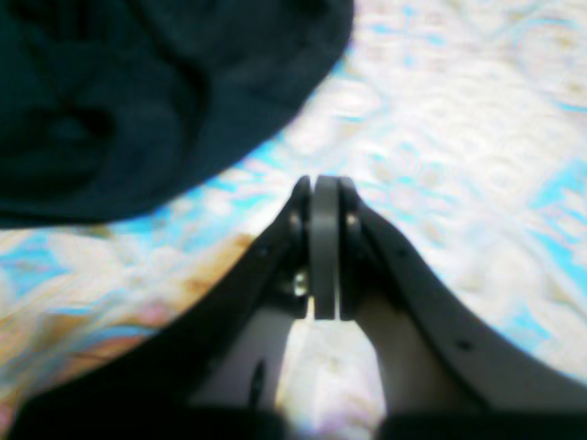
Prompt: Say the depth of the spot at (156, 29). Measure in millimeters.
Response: Looks like 203 millimetres.

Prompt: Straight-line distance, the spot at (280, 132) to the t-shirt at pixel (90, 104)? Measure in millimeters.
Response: It comes to 99 millimetres.

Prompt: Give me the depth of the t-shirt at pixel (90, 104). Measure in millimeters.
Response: Looks like 187 millimetres.

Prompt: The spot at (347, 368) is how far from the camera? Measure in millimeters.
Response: I'd estimate 153 millimetres.

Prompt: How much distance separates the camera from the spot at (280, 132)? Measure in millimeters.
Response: Roughly 196 millimetres from the viewpoint.

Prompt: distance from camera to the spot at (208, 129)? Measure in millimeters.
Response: Depth: 183 millimetres.

